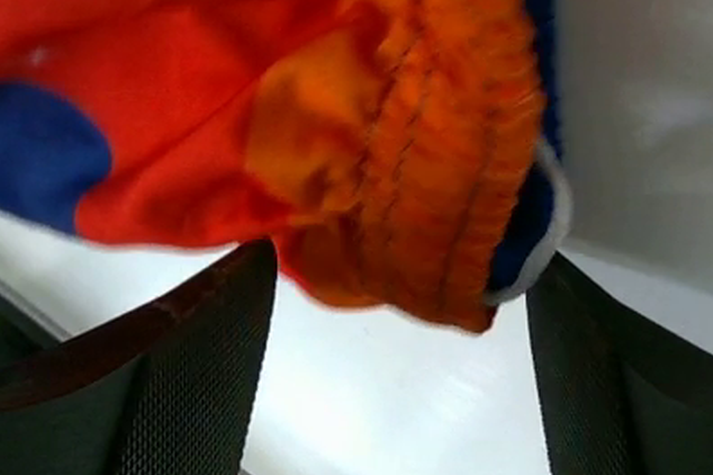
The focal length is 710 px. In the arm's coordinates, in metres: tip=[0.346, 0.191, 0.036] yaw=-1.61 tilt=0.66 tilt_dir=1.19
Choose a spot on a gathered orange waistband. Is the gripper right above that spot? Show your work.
Gathered orange waistband: at (393, 96)
Where the gripper would land: (398, 252)
Gap right in the image: about 0.004 m
Gap up in the image: about 0.044 m
Image right, in the arm's axes = (cos(yaw), sin(yaw)) = (cos(-1.61), sin(-1.61)) = (-0.039, -0.999)
Image up, in the arm's axes = (-sin(yaw), cos(yaw)) = (0.999, -0.039)
Move = gap right * image right + gap up * image up = 0.004 * (-0.039, -0.999) + 0.044 * (0.999, -0.039) = (0.044, -0.006) m
Target = tip + move = (0.346, 0.191) + (0.044, -0.006) = (0.390, 0.185) m
Length of the move = sqrt(0.044^2 + (-0.006)^2) = 0.044 m
Lined up (within 0.02 m)? 0.044 >= 0.02, so no
